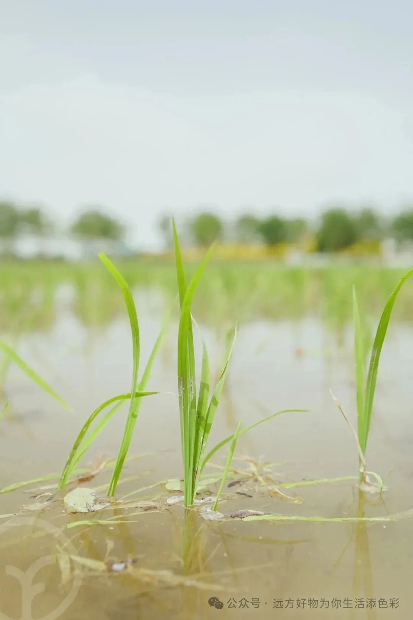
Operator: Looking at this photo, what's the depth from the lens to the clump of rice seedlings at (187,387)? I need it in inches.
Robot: Somewhere near 18.1 inches.
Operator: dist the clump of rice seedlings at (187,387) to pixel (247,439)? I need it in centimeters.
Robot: Roughly 15.3 centimeters in a straight line.
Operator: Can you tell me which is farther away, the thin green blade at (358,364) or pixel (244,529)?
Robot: Looks like the thin green blade at (358,364).
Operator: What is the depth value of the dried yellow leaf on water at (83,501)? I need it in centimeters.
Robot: 47.2 centimeters from the camera.
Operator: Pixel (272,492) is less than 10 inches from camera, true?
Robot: Nope
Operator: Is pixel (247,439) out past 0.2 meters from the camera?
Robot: Yep
